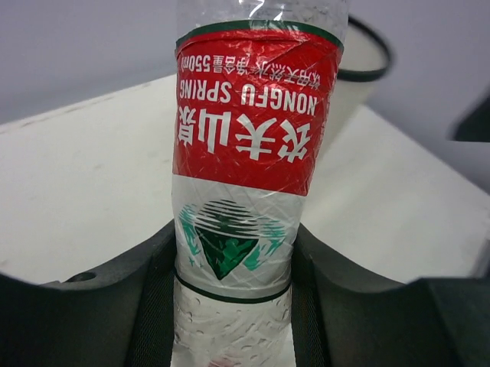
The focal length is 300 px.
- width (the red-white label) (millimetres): 50
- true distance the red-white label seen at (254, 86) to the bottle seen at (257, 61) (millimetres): 7
